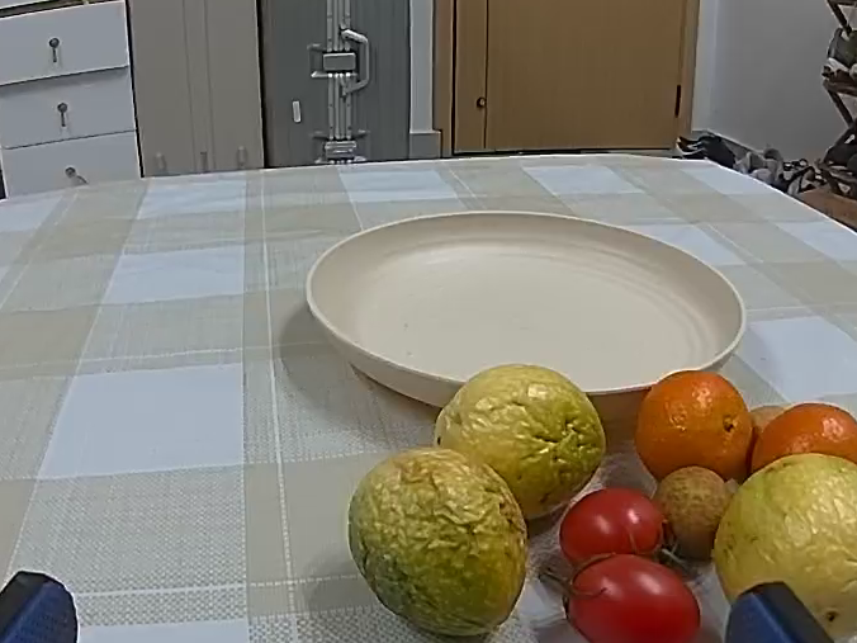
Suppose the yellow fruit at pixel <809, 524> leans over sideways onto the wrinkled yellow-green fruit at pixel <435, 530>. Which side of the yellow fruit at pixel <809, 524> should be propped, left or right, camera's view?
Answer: left
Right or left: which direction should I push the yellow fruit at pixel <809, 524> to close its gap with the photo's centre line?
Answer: left
